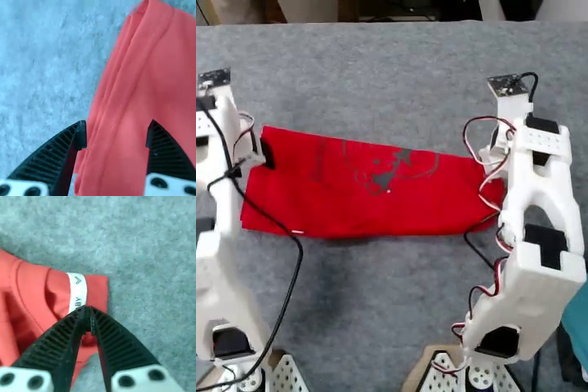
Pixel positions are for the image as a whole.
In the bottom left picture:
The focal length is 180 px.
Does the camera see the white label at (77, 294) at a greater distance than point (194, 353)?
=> No
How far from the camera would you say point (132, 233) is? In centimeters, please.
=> Approximately 12.3 centimeters
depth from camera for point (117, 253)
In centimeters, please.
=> Approximately 12.7 centimeters
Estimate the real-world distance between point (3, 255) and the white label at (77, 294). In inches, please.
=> Approximately 2.2 inches
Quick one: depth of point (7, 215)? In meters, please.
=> Approximately 0.119 meters
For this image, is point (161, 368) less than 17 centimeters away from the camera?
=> Yes
